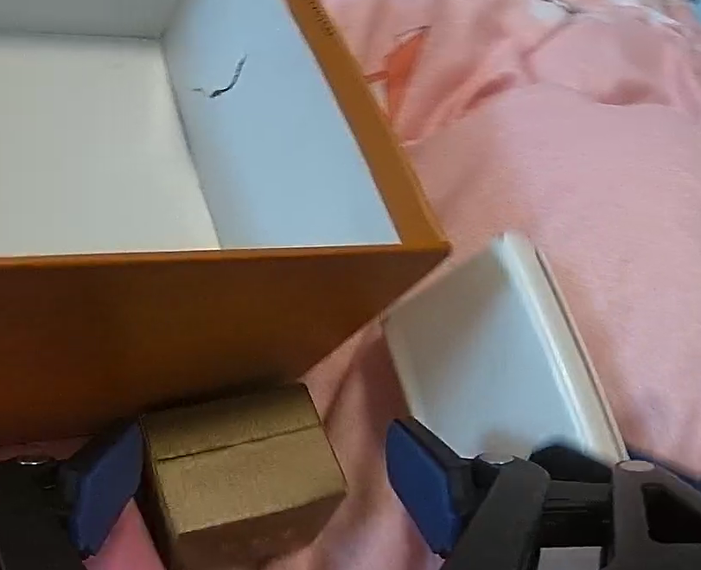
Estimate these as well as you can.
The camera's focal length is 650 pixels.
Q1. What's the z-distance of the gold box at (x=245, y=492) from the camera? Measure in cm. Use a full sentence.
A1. The distance between the lens and the gold box at (x=245, y=492) is 18 centimeters.

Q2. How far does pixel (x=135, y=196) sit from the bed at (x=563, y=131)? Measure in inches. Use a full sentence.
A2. Between the bed at (x=563, y=131) and pixel (x=135, y=196), the distance is 7 inches.

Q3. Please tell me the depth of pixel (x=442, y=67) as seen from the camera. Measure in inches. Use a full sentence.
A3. Relative to the camera, pixel (x=442, y=67) sits at a depth of 13 inches.

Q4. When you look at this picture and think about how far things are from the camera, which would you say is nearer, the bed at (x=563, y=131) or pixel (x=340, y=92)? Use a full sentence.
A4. Comparing the bed at (x=563, y=131) with pixel (x=340, y=92), the nearer to the camera is pixel (x=340, y=92).

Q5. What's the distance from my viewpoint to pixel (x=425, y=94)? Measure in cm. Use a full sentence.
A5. Measured from the camera, pixel (x=425, y=94) is 32 centimeters away.

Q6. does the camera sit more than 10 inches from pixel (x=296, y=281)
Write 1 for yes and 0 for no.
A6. 0

